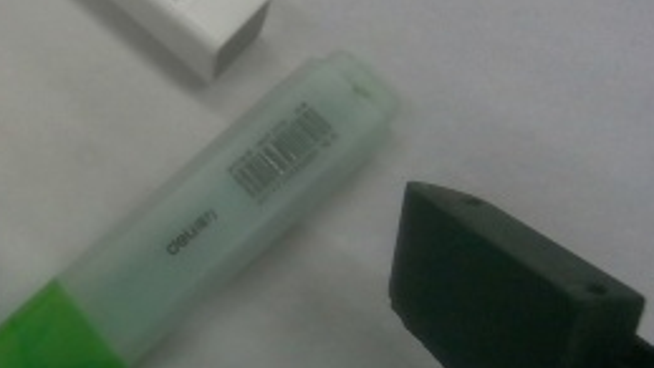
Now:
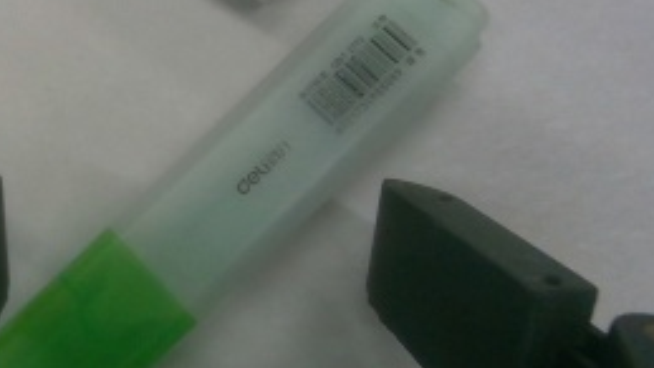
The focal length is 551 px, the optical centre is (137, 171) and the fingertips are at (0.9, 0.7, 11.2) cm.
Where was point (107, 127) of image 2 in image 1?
[65, 185]
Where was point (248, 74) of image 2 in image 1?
[194, 145]
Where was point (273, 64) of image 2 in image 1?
[212, 138]
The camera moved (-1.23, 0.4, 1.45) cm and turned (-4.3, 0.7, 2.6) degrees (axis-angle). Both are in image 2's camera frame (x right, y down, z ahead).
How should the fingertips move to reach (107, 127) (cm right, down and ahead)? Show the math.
In image 1: (65, 185)
Lens distortion: small
Without the rotation = (65, 185) rotated by (4.3, -0.7, -2.6) degrees = (58, 147)
Parallax in x = 58 - 107 = -49 px
Pixels from centre = 58 - 137 = -79 px
Depth = (focal length × move right - pixels from centre × move ahead) / parallax = (551 × (-1.23) - (-79) × 1.45) / (-49) = (-677.73 - (-114.55)) / (-49) = -563.18 / (-49) = 11.5 cm
Right of the camera = (x - centre x) × depth / focal length = (107 - 137) × 11.5 / 551 = -0.6 cm
Down from the camera = (y - centre y) × depth / focal length = (127 - 171) × 11.5 / 551 = -0.9 cm
From the fingertips = (right, down, depth) - fingertips = (-0.6, -0.9, 11.5) - (0.9, 0.7, 11.2) = (-1.5, -1.6, 0.3) cm
Between the fingers? maybe
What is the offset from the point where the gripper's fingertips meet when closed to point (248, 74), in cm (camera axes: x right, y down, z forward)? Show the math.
In image 1: (194, 145)
Lens distortion: small
Without the rotation = (194, 145) rotated by (4.3, -0.7, -2.6) degrees = (185, 101)
Parallax in x = 185 - 248 = -63 px
Pixels from centre = 185 - 137 = 48 px
Depth = (focal length × move right - pixels from centre × move ahead) / parallax = (551 × (-1.23) - 48 × 1.45) / (-63) = (-677.73 - 69.6) / (-63) = -747.33 / (-63) = 11.9 cm
Right of the camera = (x - centre x) × depth / focal length = (248 - 137) × 11.9 / 551 = 2.4 cm
Down from the camera = (y - centre y) × depth / focal length = (74 - 171) × 11.9 / 551 = -2.1 cm
From the fingertips = (right, down, depth) - fingertips = (2.4, -2.1, 11.9) - (0.9, 0.7, 11.2) = (1.5, -2.8, 0.7) cm
Between the fingers? no
